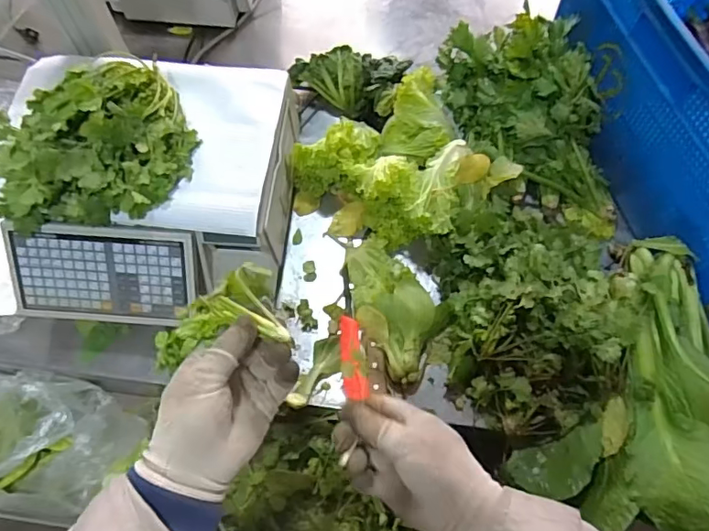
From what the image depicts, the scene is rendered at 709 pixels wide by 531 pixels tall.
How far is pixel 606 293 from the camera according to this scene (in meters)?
0.739

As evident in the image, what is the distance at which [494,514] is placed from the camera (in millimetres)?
394

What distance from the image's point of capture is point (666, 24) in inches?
27.42

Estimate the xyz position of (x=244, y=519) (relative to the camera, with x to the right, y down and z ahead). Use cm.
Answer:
(-16.1, 37.1, 76.3)

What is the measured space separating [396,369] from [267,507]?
0.280 metres

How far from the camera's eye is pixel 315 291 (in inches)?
32.51

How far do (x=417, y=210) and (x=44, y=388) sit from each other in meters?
0.607

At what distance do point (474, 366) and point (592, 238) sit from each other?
0.314m

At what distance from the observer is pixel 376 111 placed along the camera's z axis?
2.922 ft

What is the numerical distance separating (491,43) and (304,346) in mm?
598

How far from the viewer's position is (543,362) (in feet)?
2.250

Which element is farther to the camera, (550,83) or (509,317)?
(550,83)

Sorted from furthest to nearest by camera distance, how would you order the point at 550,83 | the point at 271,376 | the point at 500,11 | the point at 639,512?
the point at 500,11 → the point at 550,83 → the point at 639,512 → the point at 271,376

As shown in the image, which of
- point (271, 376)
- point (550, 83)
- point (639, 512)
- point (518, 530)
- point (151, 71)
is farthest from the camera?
point (550, 83)

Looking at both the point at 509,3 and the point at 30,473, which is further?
the point at 509,3

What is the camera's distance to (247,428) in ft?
1.358

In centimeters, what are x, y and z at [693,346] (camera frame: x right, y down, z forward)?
(45.9, 11.0, 70.7)

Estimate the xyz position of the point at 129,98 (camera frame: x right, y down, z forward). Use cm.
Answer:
(-29.2, -21.7, 67.8)

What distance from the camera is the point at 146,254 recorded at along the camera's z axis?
704 millimetres

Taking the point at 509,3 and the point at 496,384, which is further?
the point at 509,3

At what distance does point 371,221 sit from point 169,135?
32.5 cm

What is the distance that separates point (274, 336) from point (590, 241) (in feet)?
2.082

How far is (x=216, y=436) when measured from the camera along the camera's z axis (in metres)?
0.382
